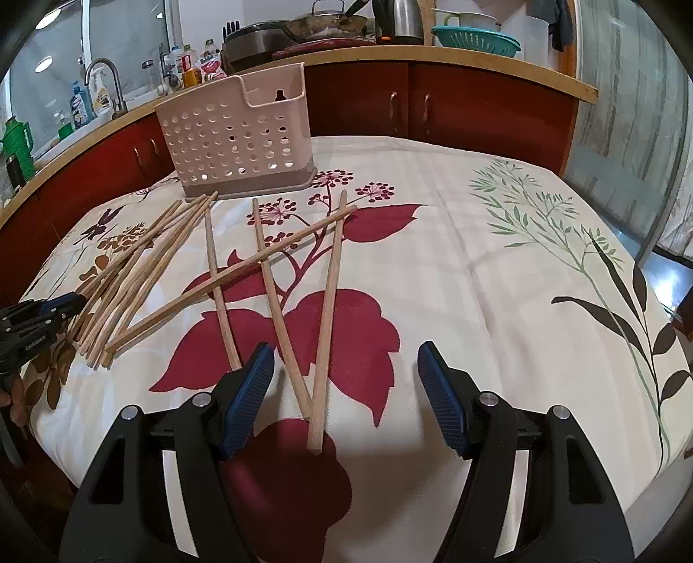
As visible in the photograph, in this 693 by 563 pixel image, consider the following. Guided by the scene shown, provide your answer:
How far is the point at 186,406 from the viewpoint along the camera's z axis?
0.068 meters

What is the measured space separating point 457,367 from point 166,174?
38.70 inches

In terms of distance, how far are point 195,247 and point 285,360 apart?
6.47 inches

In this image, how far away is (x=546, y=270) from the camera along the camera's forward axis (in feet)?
0.584

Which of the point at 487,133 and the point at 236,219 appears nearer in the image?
the point at 236,219

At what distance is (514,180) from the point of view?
0.971 feet

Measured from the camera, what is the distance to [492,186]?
11.01 inches

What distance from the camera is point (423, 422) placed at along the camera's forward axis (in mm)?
113

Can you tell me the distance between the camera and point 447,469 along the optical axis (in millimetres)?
95

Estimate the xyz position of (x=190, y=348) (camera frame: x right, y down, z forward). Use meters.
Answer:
(-0.102, 0.045, 0.149)

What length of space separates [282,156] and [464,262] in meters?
0.213

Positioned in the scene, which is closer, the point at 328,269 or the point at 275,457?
the point at 275,457

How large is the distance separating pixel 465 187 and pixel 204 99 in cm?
31.0

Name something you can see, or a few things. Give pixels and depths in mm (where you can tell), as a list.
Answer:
- teal basket (476, 37)
- wooden counter (476, 60)
- holder (234, 138): 245 mm

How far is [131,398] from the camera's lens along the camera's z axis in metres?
0.121

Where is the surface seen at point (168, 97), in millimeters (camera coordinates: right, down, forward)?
(-593, -604, 580)

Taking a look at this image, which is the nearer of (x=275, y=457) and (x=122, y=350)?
(x=275, y=457)

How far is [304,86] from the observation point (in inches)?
9.28
